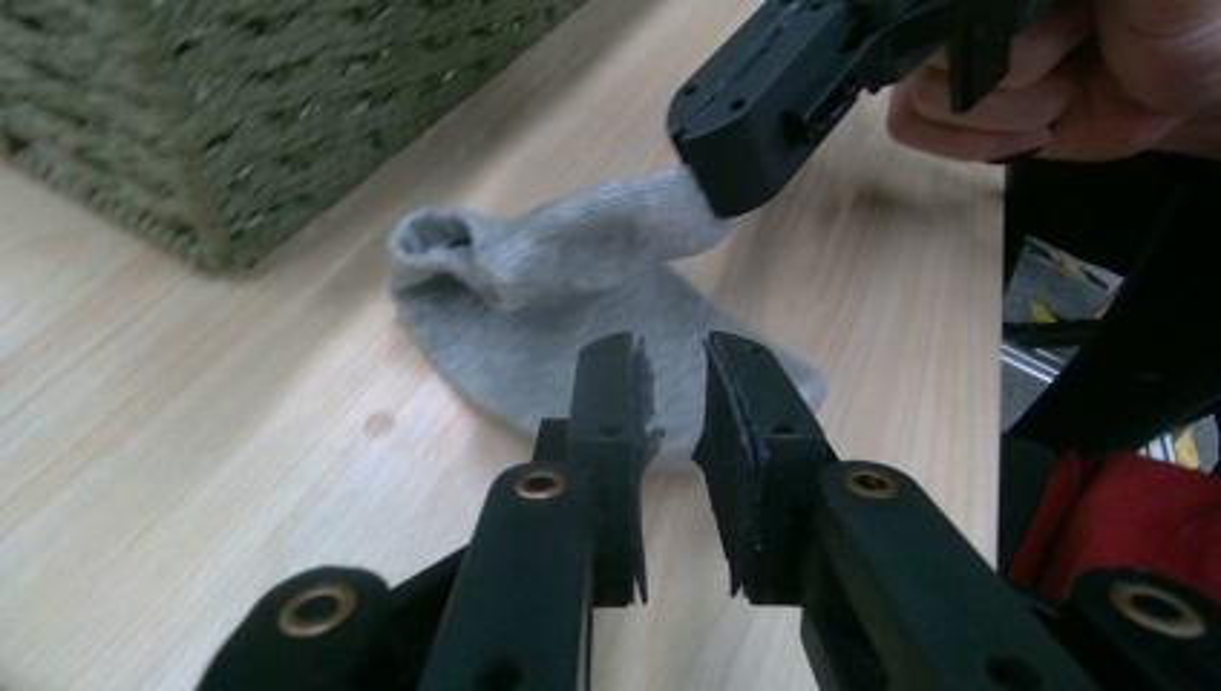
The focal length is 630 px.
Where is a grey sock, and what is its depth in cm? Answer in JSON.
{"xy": [514, 289], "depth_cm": 11.0}
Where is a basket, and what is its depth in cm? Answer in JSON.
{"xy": [205, 113], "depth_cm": 12.0}
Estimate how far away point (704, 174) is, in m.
0.119
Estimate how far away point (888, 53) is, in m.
0.122
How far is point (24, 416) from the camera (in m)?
0.121
